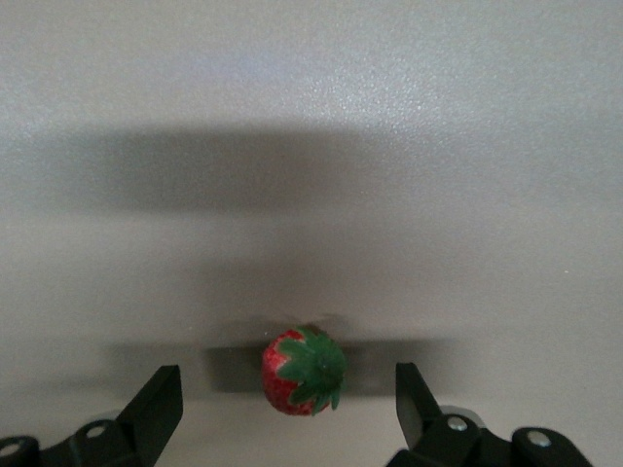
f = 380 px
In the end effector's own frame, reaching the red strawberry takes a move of 1 centimetre to the right, 1 centimetre up and 2 centimetres back.
